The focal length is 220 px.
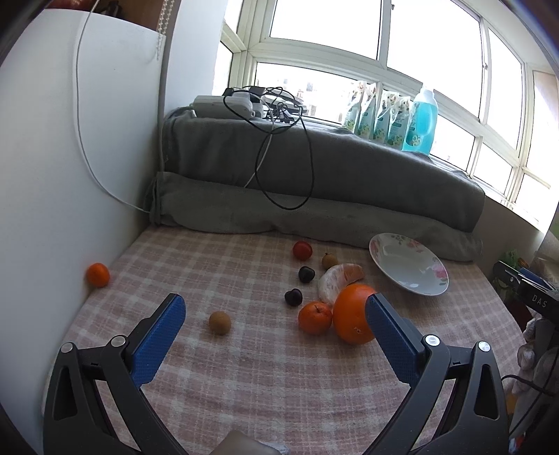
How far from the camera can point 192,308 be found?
0.801 feet

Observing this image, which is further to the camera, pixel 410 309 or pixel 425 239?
pixel 425 239

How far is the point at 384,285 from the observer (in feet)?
1.069

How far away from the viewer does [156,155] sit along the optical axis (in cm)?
38.2

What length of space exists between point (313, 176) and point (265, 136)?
11.8 centimetres

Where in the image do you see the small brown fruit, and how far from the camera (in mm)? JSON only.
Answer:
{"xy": [220, 323], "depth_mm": 217}

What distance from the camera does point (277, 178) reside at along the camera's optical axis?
406 mm

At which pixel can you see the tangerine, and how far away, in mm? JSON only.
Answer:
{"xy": [314, 317], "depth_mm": 227}

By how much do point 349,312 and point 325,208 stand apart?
22.1 cm

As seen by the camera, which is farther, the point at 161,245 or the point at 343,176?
the point at 343,176

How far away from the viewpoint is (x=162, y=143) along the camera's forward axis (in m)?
0.362

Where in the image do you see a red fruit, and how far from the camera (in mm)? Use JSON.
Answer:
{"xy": [302, 250], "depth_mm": 351}

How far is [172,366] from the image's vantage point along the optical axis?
0.566 feet

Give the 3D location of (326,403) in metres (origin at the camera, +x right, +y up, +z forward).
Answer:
(0.050, -0.170, 0.159)

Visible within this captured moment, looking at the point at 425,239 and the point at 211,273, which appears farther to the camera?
the point at 425,239

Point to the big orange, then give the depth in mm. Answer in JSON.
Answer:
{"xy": [353, 313], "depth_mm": 211}

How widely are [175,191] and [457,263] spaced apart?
680 mm

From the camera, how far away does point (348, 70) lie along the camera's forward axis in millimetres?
823

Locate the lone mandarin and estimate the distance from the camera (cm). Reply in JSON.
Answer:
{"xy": [98, 275], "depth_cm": 22.7}

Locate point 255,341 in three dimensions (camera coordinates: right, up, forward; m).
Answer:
(-0.023, -0.122, 0.218)

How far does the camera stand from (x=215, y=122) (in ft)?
1.177

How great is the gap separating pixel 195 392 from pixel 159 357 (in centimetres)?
13.5
